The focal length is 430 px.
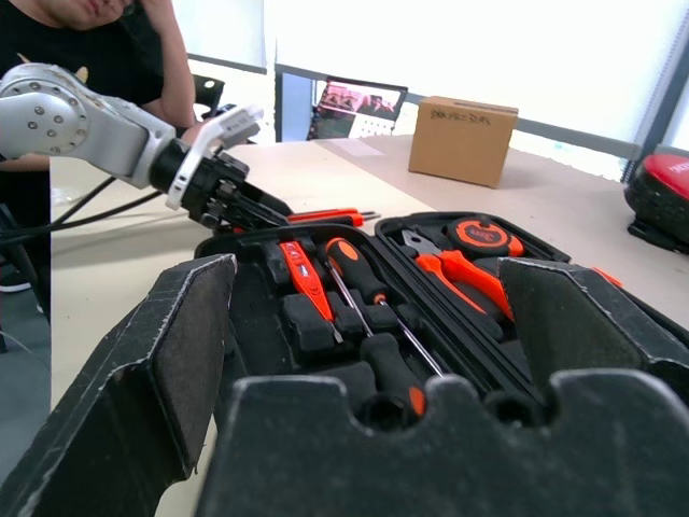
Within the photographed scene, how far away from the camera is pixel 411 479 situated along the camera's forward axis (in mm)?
40

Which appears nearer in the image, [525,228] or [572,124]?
[525,228]

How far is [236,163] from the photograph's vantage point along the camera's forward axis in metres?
0.36

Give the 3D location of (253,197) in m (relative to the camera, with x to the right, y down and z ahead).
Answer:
(-0.074, -0.051, 0.371)

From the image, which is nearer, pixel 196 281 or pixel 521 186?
pixel 196 281

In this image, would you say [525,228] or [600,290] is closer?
[600,290]

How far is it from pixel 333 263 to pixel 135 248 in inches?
6.98

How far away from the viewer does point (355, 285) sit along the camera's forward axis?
12.12 inches

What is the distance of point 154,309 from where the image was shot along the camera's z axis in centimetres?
6.6

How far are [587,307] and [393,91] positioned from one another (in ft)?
3.59

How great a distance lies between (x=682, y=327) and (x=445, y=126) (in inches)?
15.38

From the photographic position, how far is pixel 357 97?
3.658ft

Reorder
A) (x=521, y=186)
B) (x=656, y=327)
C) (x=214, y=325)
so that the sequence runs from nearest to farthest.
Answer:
(x=656, y=327) < (x=214, y=325) < (x=521, y=186)

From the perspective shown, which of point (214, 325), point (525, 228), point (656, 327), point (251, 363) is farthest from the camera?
point (525, 228)

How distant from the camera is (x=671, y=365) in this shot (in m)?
0.06

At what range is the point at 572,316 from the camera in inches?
2.83

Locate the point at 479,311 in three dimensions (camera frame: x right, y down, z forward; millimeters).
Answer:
(90, 36, 272)

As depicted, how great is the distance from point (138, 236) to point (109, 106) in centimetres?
12.0

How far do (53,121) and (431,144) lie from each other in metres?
0.46

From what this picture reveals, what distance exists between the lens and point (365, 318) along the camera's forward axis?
272mm

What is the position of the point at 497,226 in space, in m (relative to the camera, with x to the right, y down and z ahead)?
(0.152, -0.028, 0.406)

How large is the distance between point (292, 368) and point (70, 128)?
0.23 m

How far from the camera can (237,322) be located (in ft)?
0.91
